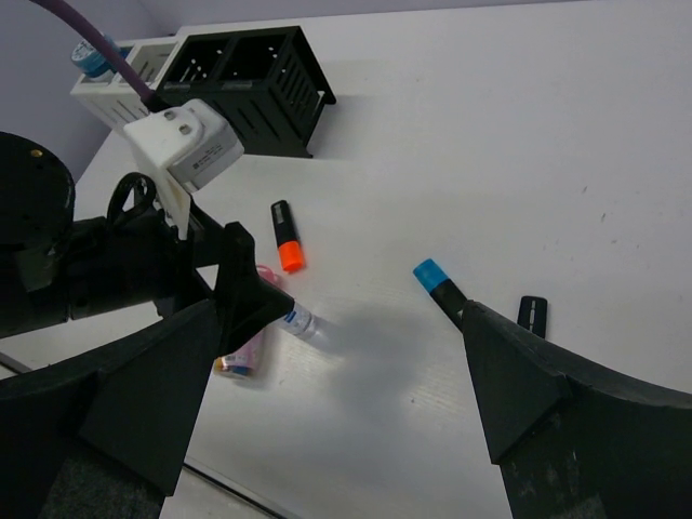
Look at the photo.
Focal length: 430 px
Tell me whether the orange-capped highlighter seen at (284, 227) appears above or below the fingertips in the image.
above
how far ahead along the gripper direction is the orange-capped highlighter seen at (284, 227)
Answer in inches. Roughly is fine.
11
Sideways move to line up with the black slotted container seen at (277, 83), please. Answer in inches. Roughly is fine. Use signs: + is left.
+4
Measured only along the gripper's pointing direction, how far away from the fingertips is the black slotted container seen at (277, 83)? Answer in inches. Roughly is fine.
16
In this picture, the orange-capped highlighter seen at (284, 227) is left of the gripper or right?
left
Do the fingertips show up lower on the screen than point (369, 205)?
yes
